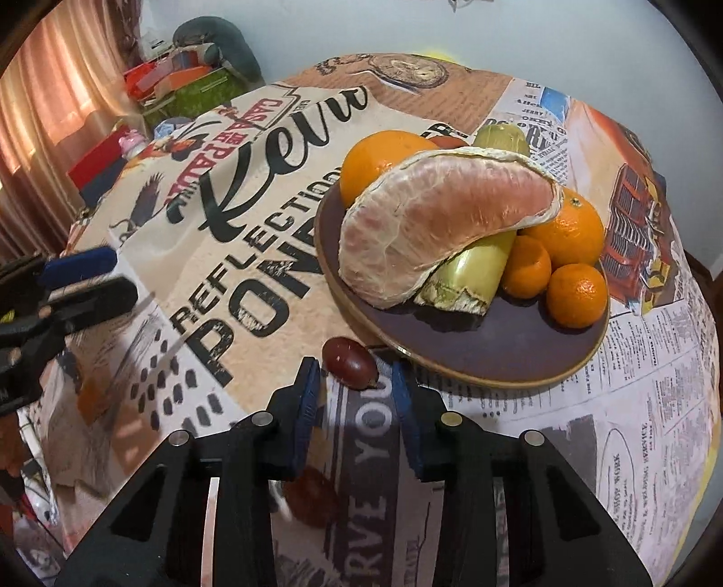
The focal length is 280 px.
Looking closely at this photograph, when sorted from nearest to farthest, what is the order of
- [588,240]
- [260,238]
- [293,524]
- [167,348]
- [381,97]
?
[293,524], [588,240], [167,348], [260,238], [381,97]

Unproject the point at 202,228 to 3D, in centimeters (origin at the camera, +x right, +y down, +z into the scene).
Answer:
(-12.1, -5.7, 19.6)

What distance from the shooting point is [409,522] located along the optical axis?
3.31 inches

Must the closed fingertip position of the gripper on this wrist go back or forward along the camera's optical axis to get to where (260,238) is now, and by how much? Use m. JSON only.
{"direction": "forward", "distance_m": 0.050}

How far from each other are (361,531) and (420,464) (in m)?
0.054

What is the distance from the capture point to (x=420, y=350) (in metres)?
0.108

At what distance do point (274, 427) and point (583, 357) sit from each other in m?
0.137

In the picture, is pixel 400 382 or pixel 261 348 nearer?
pixel 400 382

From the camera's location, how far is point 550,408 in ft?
0.350

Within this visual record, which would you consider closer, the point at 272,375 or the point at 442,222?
the point at 442,222

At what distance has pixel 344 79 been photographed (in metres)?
0.312

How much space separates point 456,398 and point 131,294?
15.5cm

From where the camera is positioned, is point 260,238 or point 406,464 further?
point 260,238

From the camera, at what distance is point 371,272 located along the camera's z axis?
0.374 feet

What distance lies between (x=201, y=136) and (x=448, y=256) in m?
0.325

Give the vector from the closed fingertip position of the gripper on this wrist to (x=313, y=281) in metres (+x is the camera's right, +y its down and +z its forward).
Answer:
(-0.024, -0.046, 0.027)

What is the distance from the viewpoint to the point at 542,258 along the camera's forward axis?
121 millimetres

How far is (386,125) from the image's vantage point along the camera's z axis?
26.4cm

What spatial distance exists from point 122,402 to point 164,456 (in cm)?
11.4

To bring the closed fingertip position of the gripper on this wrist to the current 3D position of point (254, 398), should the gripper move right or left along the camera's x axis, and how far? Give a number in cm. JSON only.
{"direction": "left", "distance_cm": 4.9}

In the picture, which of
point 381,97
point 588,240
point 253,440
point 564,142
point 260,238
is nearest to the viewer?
point 253,440

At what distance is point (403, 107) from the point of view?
28.6 cm

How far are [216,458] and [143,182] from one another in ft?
1.010

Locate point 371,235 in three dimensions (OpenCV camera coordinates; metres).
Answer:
(0.007, -0.025, 0.107)

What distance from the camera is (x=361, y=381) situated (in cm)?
11.8

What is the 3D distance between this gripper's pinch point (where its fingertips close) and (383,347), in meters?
0.019

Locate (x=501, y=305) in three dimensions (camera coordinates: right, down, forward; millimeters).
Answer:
(79, 4, 136)
